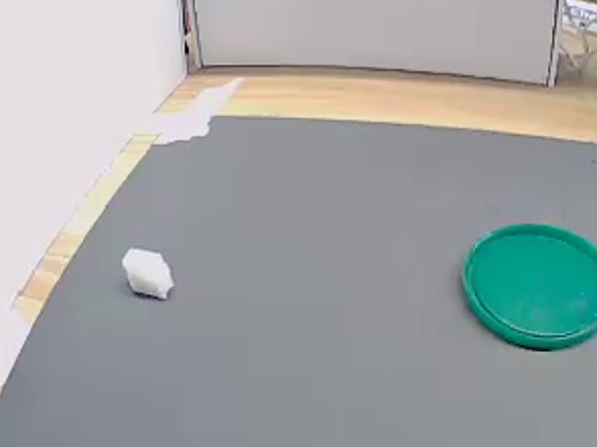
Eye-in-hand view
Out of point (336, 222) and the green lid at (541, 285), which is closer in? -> green lid at (541, 285)
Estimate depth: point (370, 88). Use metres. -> 0.474
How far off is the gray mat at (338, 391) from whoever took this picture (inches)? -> 9.9
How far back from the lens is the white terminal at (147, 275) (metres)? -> 0.301
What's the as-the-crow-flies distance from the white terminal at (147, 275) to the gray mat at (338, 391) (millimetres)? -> 121
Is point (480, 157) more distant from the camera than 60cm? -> no
